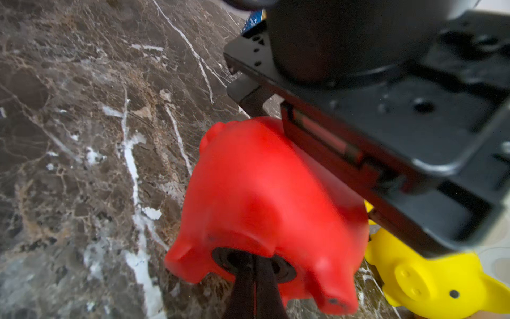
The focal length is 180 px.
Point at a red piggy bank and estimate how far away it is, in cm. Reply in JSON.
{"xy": [268, 205], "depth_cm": 7.1}
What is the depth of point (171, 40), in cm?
24.6
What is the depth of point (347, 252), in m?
0.079
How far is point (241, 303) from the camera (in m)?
0.061
